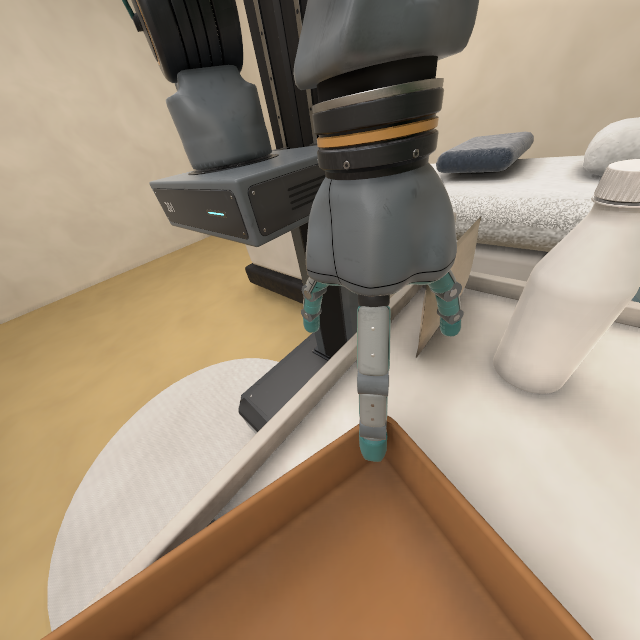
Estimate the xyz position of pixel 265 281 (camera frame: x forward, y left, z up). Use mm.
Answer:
(1844, 419, 296)

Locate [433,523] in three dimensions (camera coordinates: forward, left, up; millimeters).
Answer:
(188, -89, -159)

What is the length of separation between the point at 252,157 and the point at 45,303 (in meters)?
3.526

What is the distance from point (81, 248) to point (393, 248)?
12.104ft

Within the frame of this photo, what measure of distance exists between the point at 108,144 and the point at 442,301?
3725 mm

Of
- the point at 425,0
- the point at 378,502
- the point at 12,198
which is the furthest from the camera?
the point at 12,198

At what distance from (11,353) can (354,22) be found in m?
3.100

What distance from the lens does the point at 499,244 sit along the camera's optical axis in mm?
755

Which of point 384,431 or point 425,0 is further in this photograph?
point 384,431

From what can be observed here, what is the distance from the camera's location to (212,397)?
126.0 centimetres

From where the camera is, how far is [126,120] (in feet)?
8.335

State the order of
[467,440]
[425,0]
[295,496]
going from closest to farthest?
[425,0]
[295,496]
[467,440]

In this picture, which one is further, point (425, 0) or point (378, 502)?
point (378, 502)

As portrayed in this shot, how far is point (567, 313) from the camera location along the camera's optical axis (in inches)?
7.81

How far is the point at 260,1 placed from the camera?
16.56 inches

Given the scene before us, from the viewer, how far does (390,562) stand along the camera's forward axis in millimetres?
178

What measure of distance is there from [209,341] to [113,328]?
0.996 m

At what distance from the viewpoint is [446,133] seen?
5.954 feet

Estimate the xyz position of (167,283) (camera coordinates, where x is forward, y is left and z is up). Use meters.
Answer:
(2.484, 1.578, 0.378)

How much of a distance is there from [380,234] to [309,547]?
23.7cm

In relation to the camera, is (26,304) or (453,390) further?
(26,304)

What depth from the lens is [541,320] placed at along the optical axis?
0.216 meters

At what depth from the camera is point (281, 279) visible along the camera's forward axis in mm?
1699
